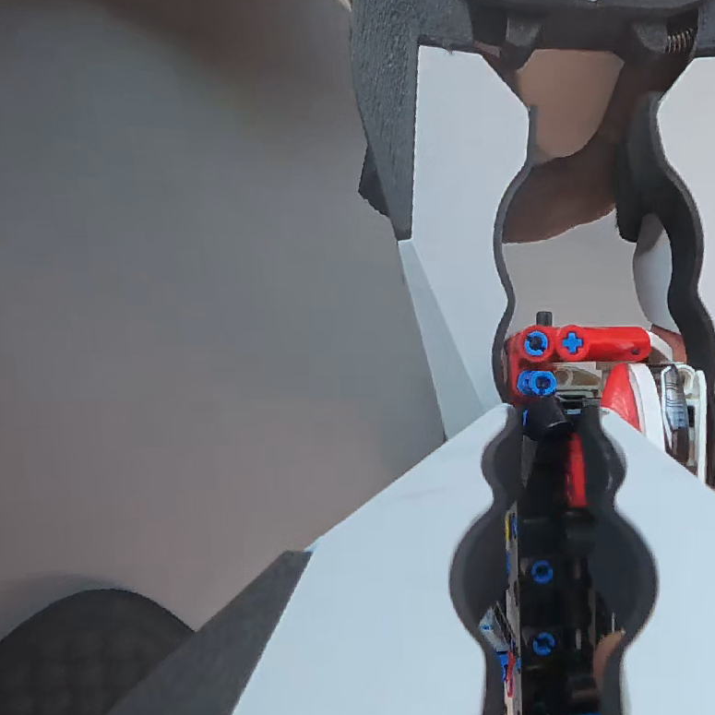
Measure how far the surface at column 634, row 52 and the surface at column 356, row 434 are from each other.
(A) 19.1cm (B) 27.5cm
B

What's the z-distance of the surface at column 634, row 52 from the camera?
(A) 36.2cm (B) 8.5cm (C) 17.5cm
C

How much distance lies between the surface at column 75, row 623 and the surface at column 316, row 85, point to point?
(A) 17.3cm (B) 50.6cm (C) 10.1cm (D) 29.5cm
D

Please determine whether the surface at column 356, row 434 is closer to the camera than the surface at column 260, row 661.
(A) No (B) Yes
A

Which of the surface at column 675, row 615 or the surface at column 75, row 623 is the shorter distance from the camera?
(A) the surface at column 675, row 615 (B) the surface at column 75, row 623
A

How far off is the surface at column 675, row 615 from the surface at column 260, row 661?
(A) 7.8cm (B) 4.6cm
B

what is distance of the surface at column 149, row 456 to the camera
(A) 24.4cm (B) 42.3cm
B

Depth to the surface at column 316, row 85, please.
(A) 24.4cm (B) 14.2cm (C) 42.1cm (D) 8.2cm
C

